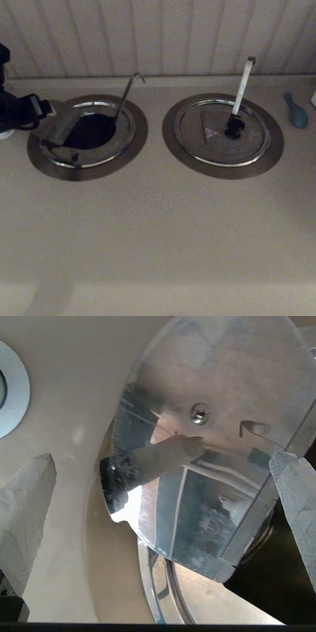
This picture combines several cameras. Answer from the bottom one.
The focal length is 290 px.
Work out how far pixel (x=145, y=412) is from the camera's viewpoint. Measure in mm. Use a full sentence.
Along the camera's viewing axis, pixel (x=145, y=412) is 125mm out.
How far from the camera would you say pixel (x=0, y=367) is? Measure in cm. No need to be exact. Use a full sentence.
Pixel (x=0, y=367) appears at a camera distance of 16cm.
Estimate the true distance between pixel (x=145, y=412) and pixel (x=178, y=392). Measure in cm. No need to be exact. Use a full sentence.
Going straight from pixel (x=145, y=412) to pixel (x=178, y=392) covers 2cm.
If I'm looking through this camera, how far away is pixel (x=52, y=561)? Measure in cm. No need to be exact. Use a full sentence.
The distance between the lens and pixel (x=52, y=561) is 16cm.
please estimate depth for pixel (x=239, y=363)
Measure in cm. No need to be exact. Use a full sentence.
The depth of pixel (x=239, y=363) is 14cm.
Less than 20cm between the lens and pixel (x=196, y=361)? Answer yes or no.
yes
